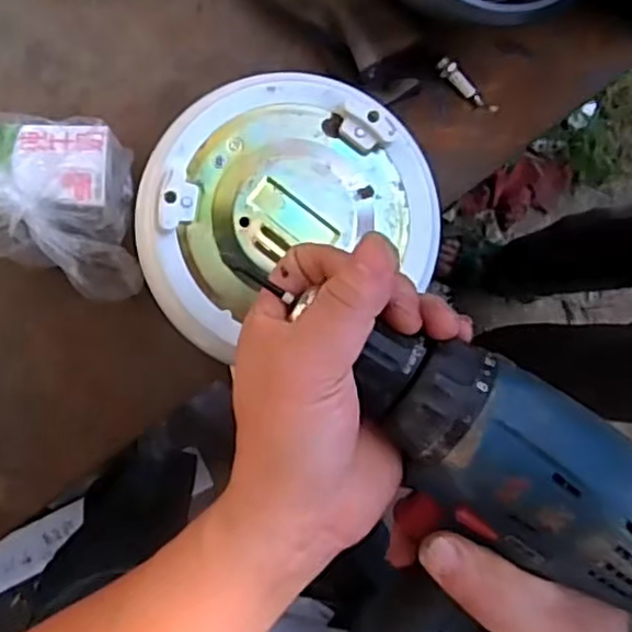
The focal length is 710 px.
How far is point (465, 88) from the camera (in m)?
0.585
